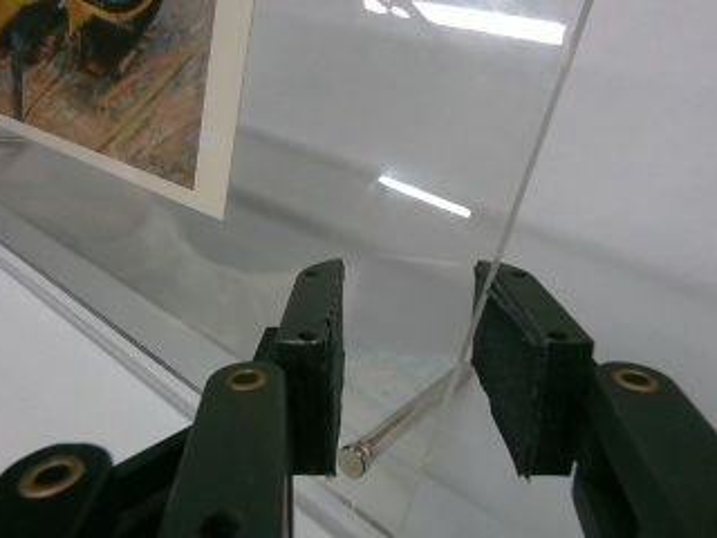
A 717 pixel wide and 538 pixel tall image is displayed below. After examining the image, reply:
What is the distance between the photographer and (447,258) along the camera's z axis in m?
0.194

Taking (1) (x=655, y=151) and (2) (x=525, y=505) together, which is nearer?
(2) (x=525, y=505)

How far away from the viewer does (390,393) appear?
0.552ft

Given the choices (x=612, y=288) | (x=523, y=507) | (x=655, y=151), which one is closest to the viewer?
(x=523, y=507)

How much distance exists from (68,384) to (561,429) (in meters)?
0.187

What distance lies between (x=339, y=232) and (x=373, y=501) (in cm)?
11.2

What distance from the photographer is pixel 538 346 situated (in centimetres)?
7.4

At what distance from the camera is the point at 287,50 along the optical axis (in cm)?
31.5

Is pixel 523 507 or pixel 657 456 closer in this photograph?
pixel 657 456

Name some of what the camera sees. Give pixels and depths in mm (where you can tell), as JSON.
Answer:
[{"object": "sheet", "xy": [399, 144]}, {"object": "pin", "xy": [399, 431], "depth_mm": 155}]

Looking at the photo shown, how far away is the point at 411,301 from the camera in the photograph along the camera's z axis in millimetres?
187

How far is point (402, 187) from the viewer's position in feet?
0.733

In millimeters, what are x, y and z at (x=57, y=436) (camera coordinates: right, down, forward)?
(-110, 61, 179)

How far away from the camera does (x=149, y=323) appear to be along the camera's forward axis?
21.0 centimetres

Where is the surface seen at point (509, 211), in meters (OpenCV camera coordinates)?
(0.064, -0.024, 0.204)

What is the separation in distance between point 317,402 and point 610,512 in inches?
1.72

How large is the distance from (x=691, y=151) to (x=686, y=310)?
0.085 meters

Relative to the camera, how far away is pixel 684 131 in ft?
0.709
